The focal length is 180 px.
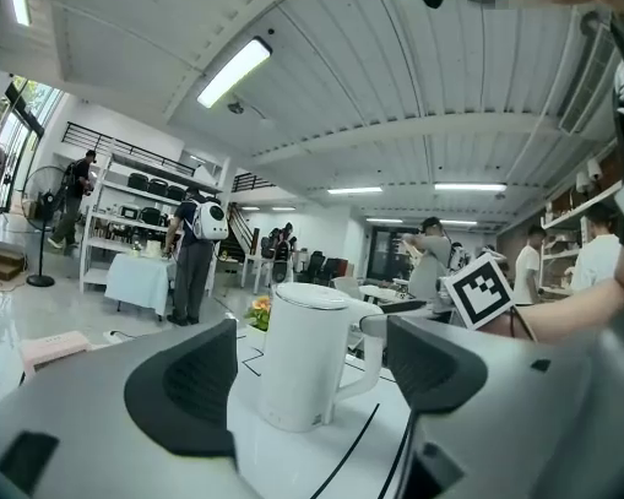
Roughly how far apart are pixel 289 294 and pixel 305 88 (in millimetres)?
2318

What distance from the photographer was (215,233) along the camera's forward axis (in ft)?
5.639

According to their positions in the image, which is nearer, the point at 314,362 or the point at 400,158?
the point at 314,362

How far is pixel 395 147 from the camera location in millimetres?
2445

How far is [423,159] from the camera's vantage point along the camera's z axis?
256.7 cm

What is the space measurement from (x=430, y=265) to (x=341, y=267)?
3.669m

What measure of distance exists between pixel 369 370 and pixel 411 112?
2.518 metres

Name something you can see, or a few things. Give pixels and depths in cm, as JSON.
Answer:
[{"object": "kettle", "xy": [305, 354], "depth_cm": 25.1}]

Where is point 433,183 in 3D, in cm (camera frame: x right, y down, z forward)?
(246.0, -131.0, 317.3)

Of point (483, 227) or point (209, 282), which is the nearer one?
point (209, 282)

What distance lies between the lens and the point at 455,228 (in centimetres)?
429.3

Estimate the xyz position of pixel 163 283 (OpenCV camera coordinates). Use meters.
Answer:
(-1.512, 0.376, 1.604)

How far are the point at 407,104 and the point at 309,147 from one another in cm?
160.9

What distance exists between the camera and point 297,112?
207.3 centimetres

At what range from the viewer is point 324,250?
16.897ft

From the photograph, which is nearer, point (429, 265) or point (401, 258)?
point (429, 265)

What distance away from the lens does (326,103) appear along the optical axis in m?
1.840

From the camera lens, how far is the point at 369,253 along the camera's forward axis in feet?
17.464
